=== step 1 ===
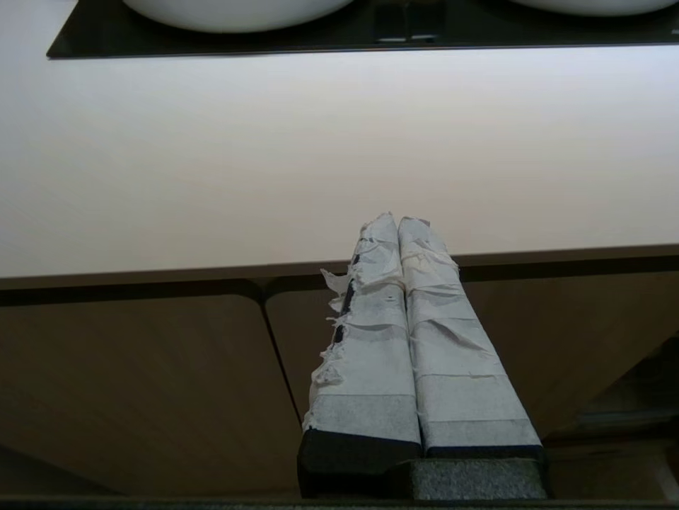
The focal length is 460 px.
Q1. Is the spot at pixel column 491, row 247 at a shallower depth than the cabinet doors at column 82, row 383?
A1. yep

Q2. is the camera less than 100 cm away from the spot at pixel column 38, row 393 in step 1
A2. yep

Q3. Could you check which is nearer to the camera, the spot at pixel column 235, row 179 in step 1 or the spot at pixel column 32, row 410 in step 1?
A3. the spot at pixel column 235, row 179 in step 1

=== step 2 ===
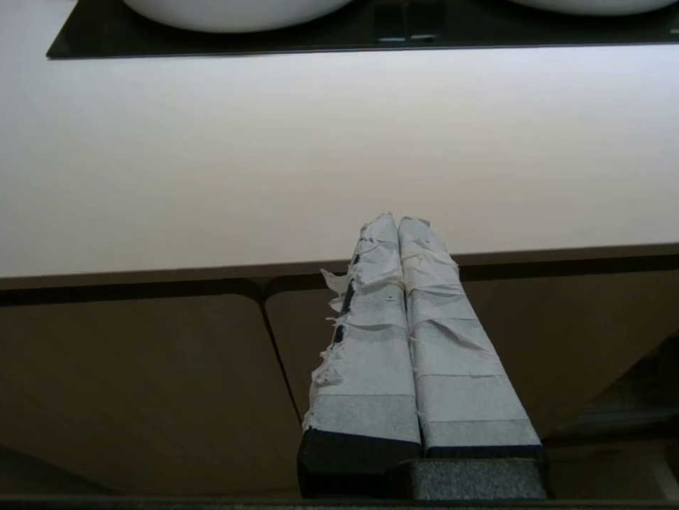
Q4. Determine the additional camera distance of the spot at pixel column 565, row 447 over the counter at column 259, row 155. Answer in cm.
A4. ~62.1 cm

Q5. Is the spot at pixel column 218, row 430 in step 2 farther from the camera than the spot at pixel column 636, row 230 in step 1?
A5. yep

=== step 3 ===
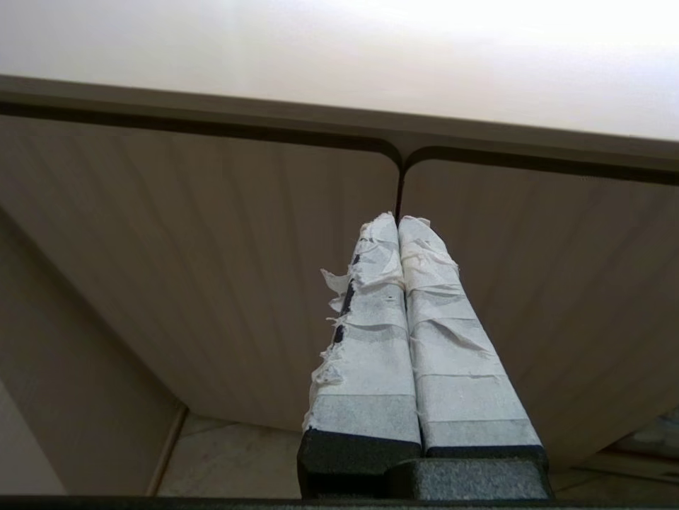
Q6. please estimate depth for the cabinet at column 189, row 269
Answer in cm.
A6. ~53.9 cm

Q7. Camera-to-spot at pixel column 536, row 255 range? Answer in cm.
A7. ~40.7 cm

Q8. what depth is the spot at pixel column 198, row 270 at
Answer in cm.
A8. ~53.5 cm

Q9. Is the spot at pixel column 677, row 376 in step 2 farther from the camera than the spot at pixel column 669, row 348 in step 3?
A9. yep

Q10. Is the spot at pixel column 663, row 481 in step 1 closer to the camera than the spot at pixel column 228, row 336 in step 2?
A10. nope

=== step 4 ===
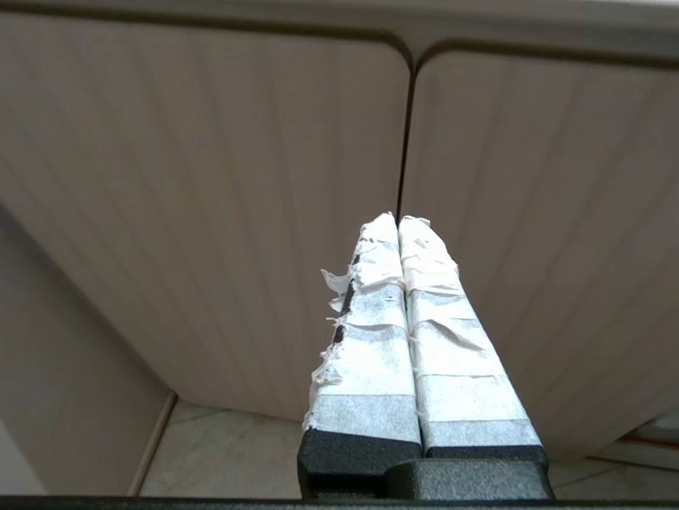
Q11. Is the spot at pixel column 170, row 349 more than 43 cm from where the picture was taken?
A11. yep

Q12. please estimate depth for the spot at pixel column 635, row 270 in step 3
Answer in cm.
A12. ~40.1 cm

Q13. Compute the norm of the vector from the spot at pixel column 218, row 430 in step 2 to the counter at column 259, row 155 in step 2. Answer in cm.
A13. ~41.6 cm

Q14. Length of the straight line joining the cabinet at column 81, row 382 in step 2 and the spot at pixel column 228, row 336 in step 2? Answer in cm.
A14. ~18.9 cm

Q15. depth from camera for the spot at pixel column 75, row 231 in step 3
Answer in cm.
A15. ~51.4 cm

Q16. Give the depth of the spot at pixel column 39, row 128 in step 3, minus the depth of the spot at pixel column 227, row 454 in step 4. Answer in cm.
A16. -57.9 cm

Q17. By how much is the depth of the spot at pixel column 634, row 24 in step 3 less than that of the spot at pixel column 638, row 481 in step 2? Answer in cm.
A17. 66.5 cm

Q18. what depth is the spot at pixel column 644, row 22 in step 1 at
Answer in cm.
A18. ~53.2 cm

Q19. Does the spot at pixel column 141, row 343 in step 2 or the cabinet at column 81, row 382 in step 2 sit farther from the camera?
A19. the cabinet at column 81, row 382 in step 2

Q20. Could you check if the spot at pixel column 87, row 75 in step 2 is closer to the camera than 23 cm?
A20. nope

